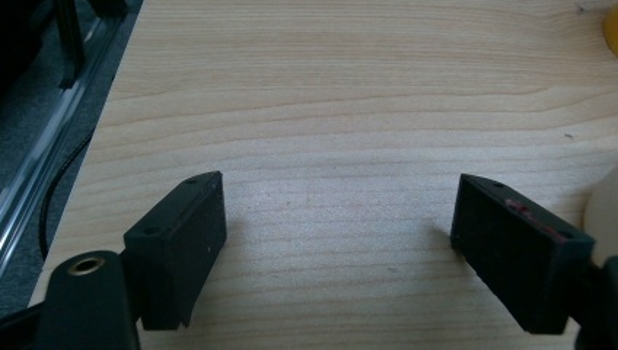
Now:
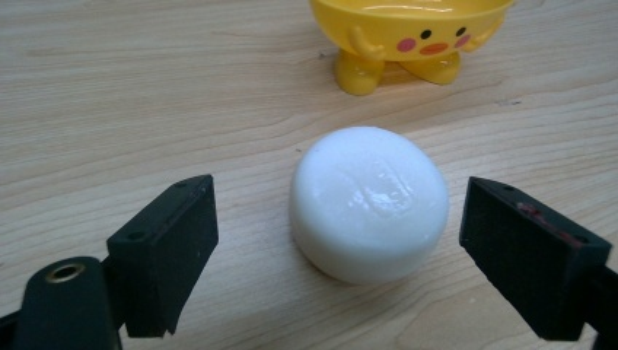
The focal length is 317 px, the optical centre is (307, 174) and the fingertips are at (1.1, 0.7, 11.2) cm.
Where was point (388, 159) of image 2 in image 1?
out of view
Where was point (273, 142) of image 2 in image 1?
[529, 118]
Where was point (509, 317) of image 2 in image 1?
out of view
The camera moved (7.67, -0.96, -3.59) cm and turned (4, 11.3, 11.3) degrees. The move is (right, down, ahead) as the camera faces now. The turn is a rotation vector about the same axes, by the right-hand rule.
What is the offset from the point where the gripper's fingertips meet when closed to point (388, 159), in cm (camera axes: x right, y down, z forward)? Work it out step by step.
Same point in image 1: out of view, so can't triangulate
Depth by eye: about 12.8 cm
Right of the camera = (x - centre x) * depth / focal length = (388 - 307) * 12.8 / 317 = 3.3 cm
Down from the camera = (y - centre y) * depth / focal length = (159 - 174) * 12.8 / 317 = -0.6 cm
Offset = (right, down, depth) - fingertips = (3.3, -0.6, 12.8) - (1.1, 0.7, 11.2) = (2.2, -1.3, 1.6) cm
Between the fingers? no
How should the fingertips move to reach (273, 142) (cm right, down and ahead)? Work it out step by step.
Same point in image 1: (529, 118)
Lens distortion: small
Corrected for the turn = (529, 118) rotated by (-4, -11.3, -11.3) degrees = (433, 113)
Parallax in x = 433 - 273 = 160 px
Pixels from centre = 433 - 307 = 126 px
Depth = (focal length * move right - pixels from centre * move ahead) / parallax = (317 * 7.67 - 126 * (-3.59)) / 160 = (2431.39 - (-452.34)) / 160 = 2883.73 / 160 = 18.0 cm
Right of the camera = (x - centre x) * depth / focal length = (273 - 307) * 18.0 / 317 = -1.9 cm
Down from the camera = (y - centre y) * depth / focal length = (142 - 174) * 18.0 / 317 = -1.8 cm
Offset = (right, down, depth) - fingertips = (-1.9, -1.8, 18.0) - (1.1, 0.7, 11.2) = (-3.0, -2.5, 6.8) cm
Between the fingers? no
